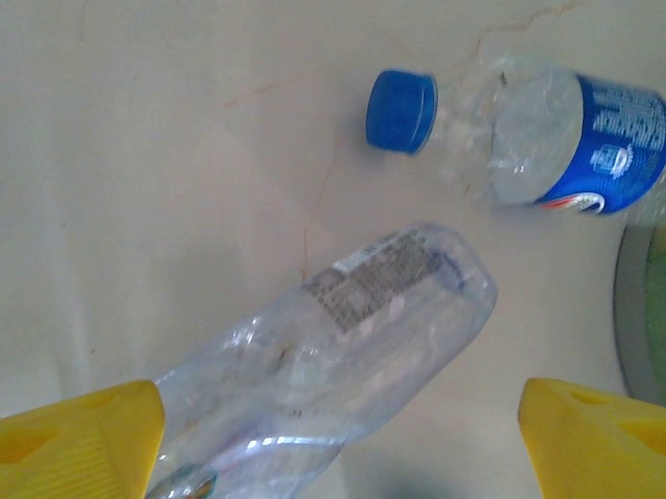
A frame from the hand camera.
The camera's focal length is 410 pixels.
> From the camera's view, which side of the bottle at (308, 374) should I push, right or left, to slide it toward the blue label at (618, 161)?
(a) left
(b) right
a
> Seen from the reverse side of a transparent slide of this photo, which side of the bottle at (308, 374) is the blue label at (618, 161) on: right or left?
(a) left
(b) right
a
